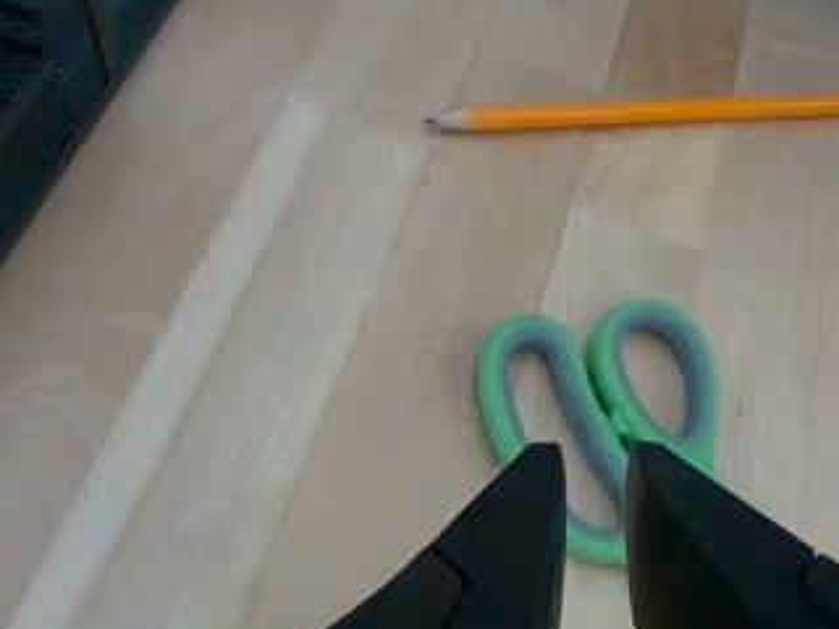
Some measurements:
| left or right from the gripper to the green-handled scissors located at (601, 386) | right |
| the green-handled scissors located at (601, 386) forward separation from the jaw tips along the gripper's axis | 12.8 cm |
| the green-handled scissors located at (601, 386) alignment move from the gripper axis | 1.5 cm to the right; 4.3 cm down |
